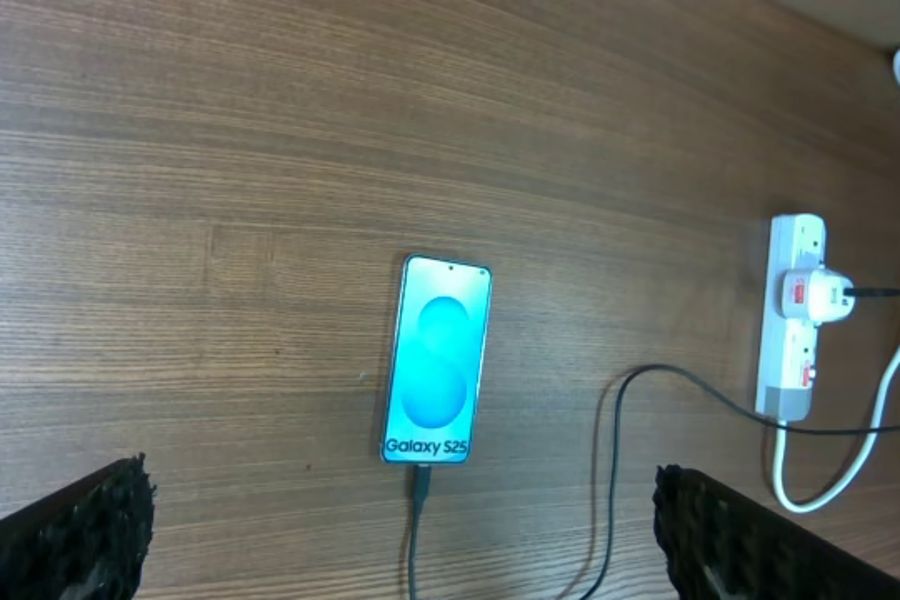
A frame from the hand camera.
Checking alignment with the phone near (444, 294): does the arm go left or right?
right
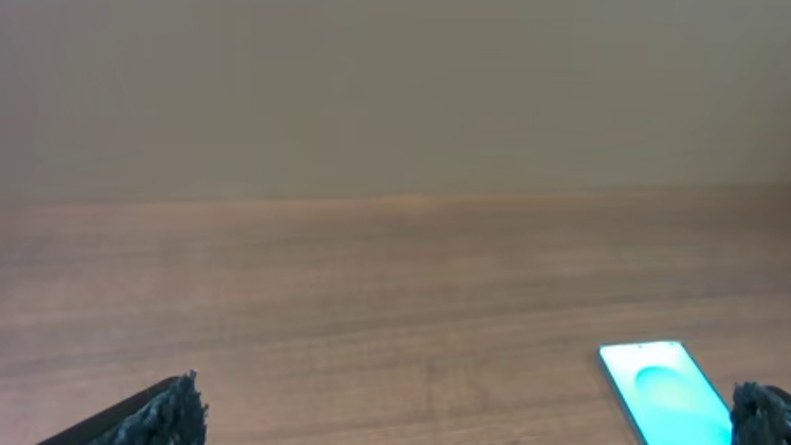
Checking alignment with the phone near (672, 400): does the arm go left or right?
right
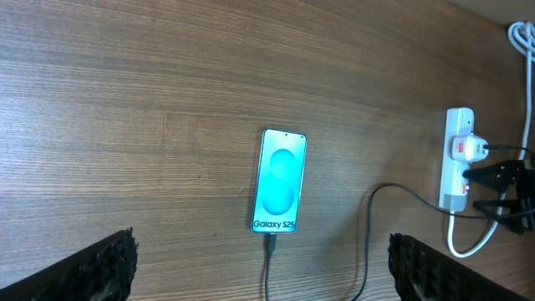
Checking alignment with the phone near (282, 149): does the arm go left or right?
right
